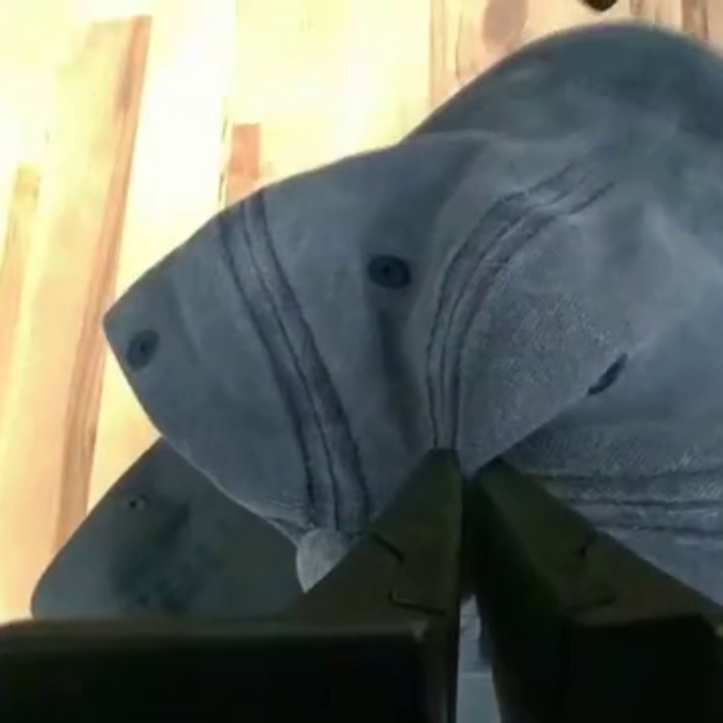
If we cropped this photo down to only its right half, would the grey hat located at <519, 292> still be in it?
Answer:
yes
If the image were mirrored left-to-right, which side would the grey hat located at <519, 292> be on relative to the button located at <388, 270>, left or right?
Answer:
left
